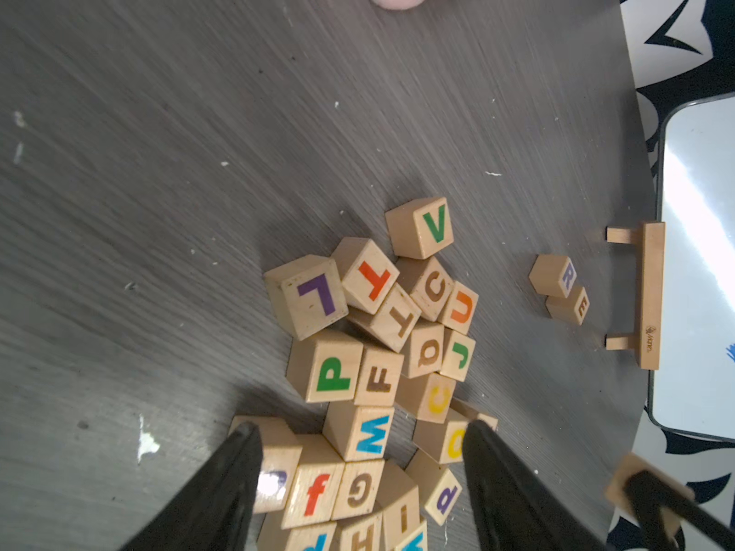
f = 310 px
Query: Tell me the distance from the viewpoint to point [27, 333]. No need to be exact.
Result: About 11 cm
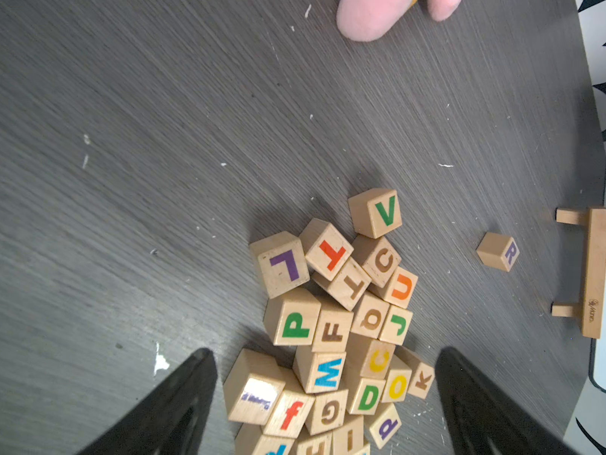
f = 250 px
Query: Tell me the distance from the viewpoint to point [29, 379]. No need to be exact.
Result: About 15 cm
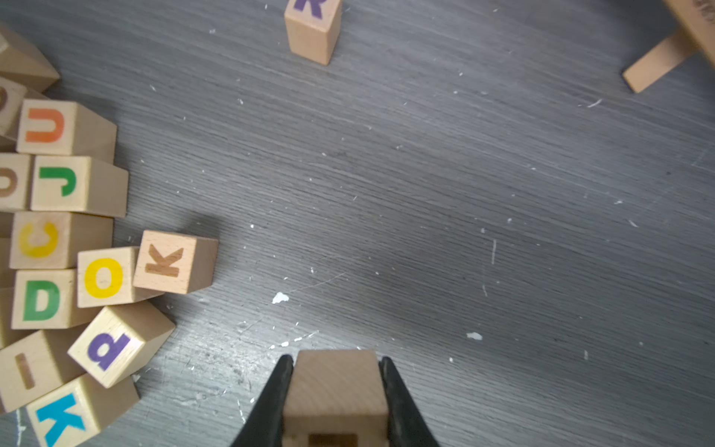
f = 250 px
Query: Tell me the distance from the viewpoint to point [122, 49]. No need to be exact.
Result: About 17 cm
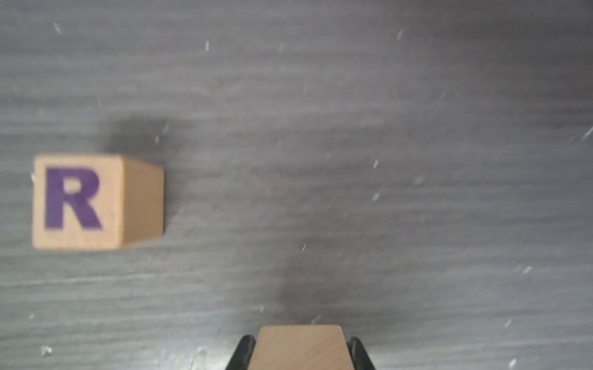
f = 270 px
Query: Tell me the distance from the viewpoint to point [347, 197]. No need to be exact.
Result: About 12 cm
